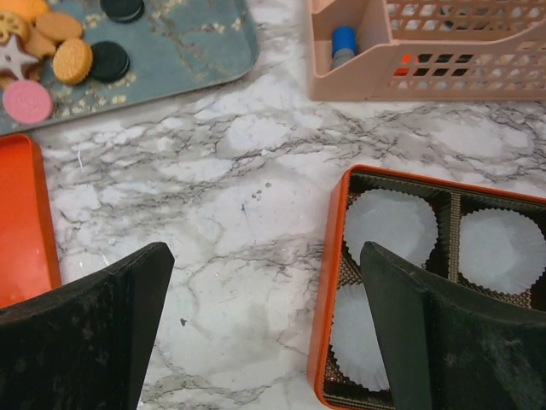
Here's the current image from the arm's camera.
**Question:** Reading the camera's view from left to right, is the gripper reached before the pink cookie?
**Answer:** No.

**Question:** If the wrist camera were remounted upside down, on which side of the pink cookie would the gripper show up in its photos, right or left?
**Answer:** Left.

